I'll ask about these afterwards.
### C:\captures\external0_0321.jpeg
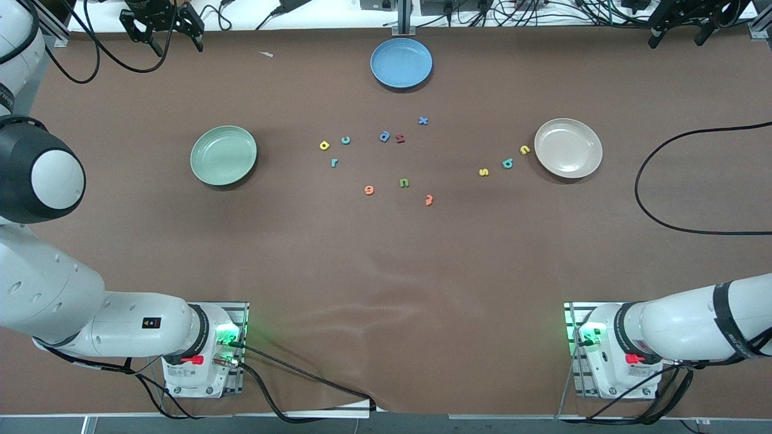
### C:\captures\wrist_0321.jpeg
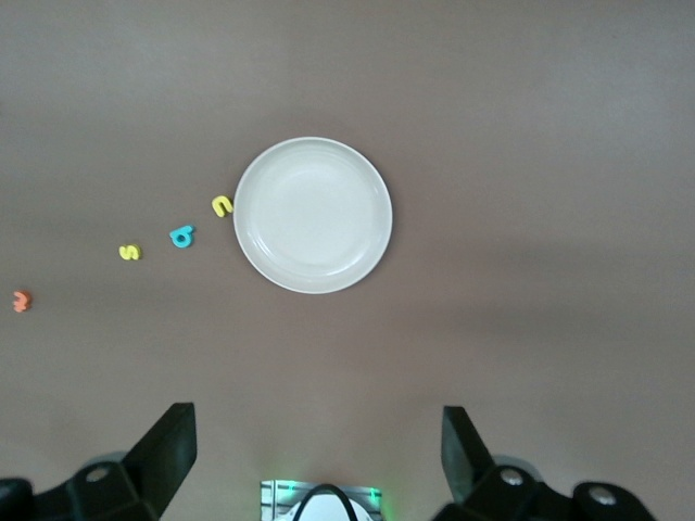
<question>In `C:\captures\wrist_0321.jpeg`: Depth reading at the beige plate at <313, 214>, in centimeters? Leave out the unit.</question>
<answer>54.7</answer>
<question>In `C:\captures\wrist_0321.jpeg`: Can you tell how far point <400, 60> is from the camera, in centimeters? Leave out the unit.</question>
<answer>49.5</answer>
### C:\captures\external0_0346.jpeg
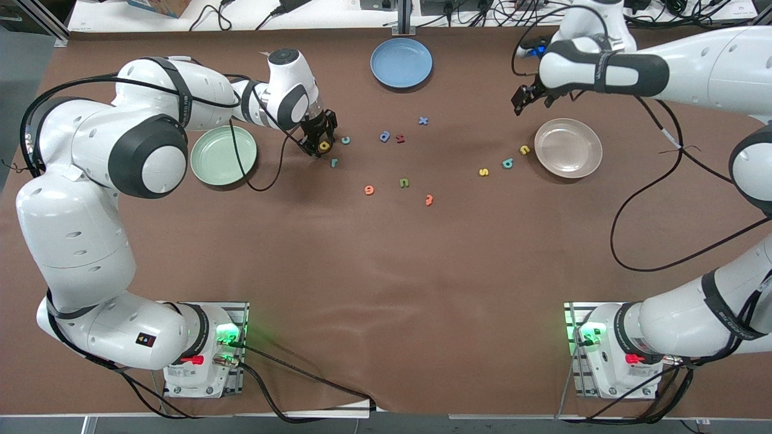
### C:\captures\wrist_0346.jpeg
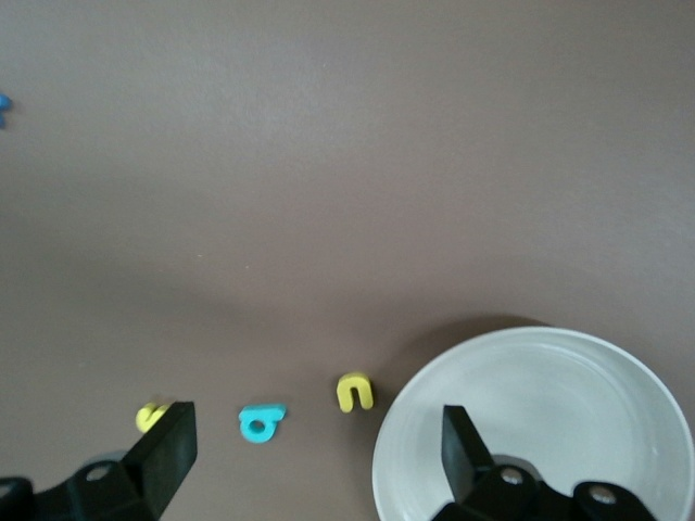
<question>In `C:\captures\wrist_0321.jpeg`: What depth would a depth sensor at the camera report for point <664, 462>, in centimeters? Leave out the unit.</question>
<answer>65.0</answer>
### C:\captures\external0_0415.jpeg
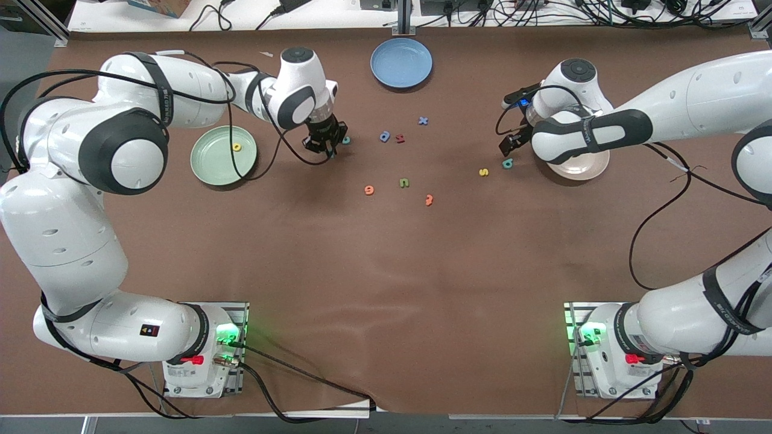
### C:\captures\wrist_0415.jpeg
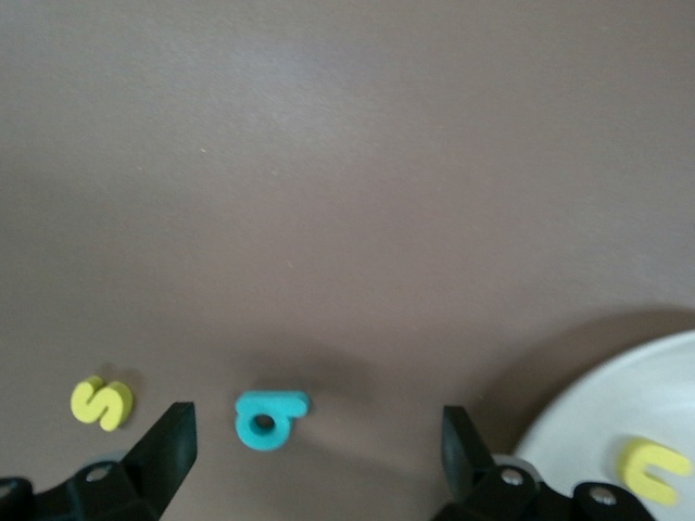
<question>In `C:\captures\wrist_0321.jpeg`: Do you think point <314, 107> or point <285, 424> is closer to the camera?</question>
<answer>point <314, 107></answer>
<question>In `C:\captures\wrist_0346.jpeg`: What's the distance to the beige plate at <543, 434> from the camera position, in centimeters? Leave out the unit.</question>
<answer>28.2</answer>
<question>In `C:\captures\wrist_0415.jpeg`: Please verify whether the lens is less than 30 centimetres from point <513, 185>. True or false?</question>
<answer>true</answer>
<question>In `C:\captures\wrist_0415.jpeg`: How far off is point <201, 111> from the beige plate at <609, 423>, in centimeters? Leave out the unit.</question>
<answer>22.8</answer>
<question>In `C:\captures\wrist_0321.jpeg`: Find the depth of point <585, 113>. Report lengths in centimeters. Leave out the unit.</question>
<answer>50.7</answer>
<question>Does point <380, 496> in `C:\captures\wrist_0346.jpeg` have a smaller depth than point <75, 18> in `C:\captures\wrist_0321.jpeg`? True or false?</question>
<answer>true</answer>
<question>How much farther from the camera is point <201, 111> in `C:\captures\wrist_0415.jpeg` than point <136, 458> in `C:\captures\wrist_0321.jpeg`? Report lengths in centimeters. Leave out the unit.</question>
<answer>7.3</answer>
